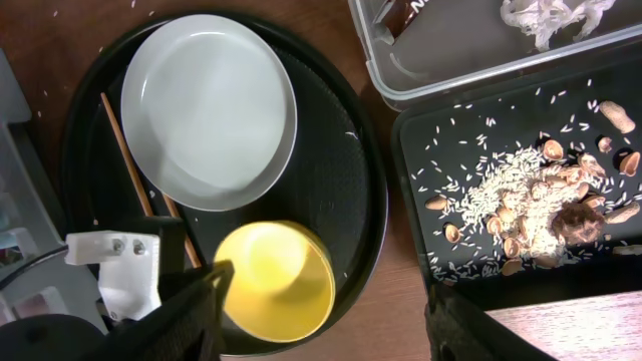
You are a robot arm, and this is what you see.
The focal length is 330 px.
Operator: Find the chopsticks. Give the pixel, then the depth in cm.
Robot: 126,152, 36.1 centimeters
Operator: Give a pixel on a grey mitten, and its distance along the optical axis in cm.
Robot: Can't see any grey mitten.
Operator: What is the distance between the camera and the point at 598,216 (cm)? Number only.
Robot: 28.1
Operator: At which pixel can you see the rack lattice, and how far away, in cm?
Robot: Can't see any rack lattice.
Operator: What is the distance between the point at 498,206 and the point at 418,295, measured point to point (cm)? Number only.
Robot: 11.7
